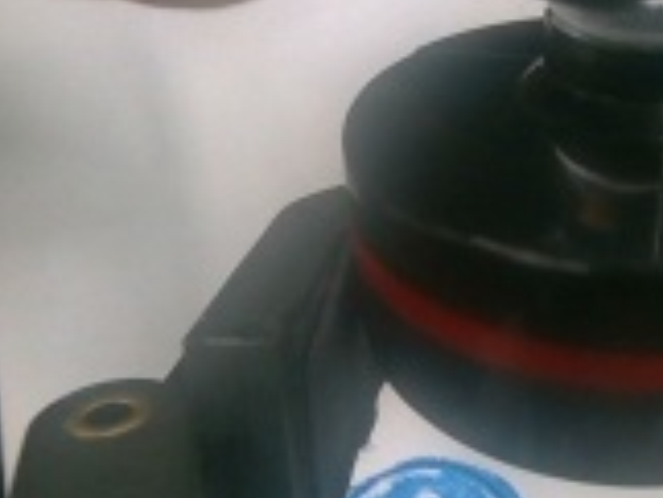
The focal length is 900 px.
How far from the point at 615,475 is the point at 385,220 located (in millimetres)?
32

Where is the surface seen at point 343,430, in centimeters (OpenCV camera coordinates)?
(0.2, 1.7, 8.6)

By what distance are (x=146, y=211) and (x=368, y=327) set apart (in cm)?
17.9

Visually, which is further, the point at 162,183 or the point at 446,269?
the point at 162,183

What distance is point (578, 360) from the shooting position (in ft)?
0.241

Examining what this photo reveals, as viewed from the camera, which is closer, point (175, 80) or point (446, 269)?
point (446, 269)

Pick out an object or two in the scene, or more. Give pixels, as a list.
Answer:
- red band (640, 368)

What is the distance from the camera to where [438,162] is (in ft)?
0.265

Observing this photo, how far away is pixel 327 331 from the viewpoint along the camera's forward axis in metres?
0.081

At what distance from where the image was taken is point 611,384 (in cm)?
7.4

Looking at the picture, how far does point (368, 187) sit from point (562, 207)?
0.018 metres

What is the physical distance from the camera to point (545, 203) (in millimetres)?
74

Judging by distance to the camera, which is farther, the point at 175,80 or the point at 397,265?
the point at 175,80

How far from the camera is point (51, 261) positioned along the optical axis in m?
0.254

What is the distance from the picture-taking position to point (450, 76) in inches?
3.51

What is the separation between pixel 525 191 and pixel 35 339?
185 mm

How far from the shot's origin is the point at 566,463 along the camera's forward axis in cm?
8.1

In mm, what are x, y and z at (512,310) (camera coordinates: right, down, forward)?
(15, 5, 74)
